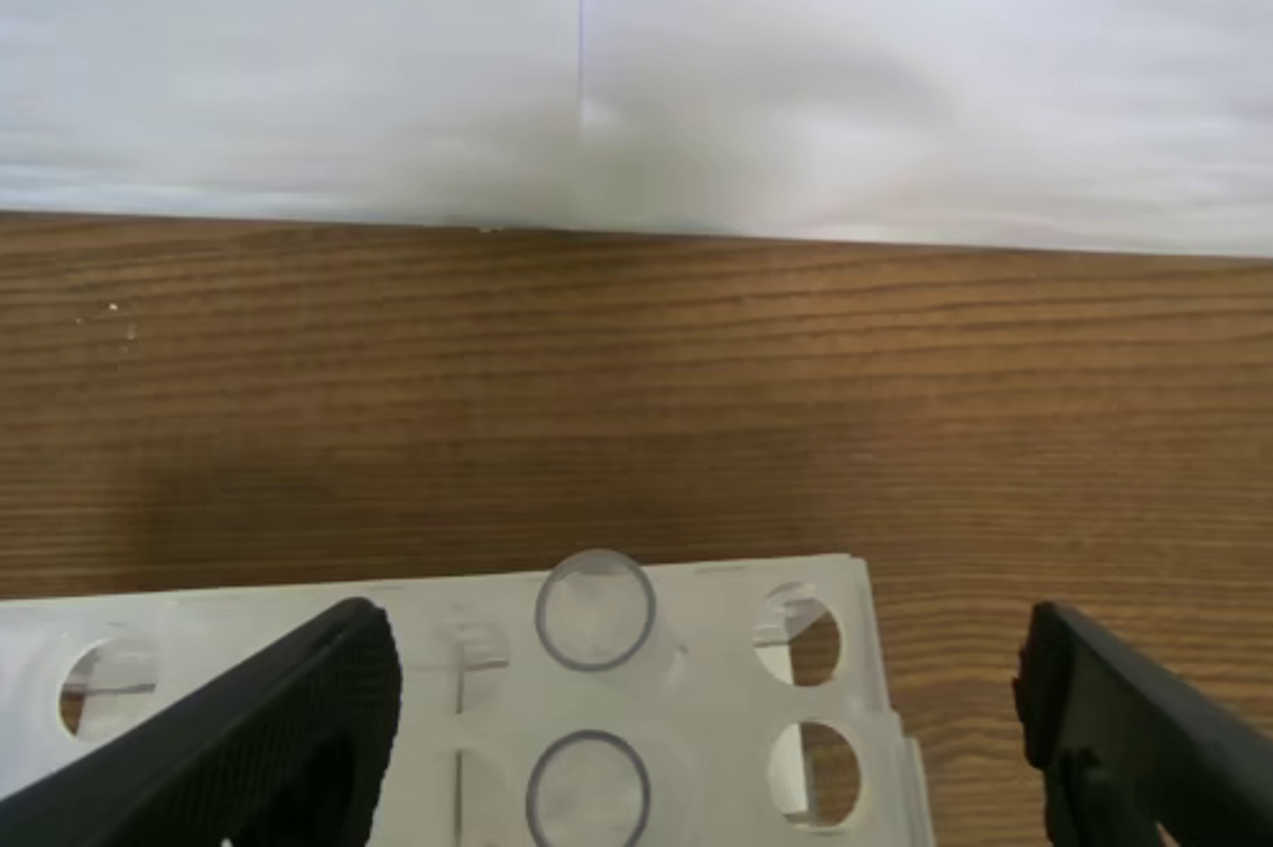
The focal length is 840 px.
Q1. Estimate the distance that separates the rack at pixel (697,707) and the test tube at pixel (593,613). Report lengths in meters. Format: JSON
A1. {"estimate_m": 0.025}

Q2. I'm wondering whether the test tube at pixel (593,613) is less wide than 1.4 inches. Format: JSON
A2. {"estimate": true}

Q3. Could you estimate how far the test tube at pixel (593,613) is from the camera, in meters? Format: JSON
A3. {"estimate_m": 0.151}

